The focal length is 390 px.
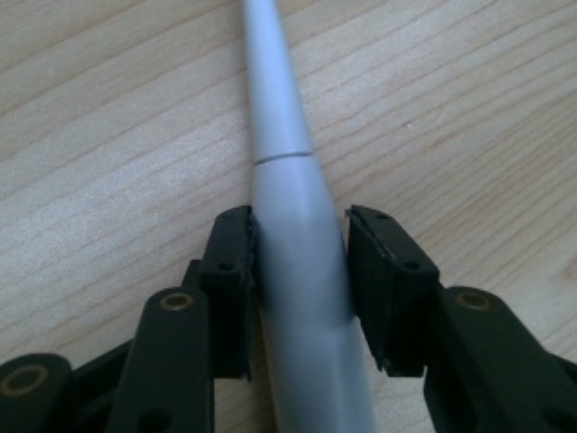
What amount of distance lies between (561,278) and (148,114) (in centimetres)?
13.5

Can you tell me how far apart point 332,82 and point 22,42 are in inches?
3.49

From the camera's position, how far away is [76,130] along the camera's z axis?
10.5 cm

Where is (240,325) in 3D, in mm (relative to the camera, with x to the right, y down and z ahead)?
(-9, 21, 74)

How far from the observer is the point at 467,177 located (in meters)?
0.12

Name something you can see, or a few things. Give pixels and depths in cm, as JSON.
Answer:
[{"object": "grey toothbrush handle", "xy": [302, 298], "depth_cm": 8.5}, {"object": "grey electric toothbrush", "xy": [294, 244], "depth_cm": 8.6}]

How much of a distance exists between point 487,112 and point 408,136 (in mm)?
27

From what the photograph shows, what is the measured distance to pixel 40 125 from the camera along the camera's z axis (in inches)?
4.09

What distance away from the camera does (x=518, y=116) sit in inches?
4.95

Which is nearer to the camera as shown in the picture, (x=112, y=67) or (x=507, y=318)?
(x=507, y=318)

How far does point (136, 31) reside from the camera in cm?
10.8

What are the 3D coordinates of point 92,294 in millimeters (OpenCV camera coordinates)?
(-55, 22, 105)

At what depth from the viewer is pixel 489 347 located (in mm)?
60

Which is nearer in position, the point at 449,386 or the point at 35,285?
the point at 449,386

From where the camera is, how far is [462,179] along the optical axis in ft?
0.40

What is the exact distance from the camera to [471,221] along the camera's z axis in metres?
0.12

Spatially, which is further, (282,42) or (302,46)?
(302,46)

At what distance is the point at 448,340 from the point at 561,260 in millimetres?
85
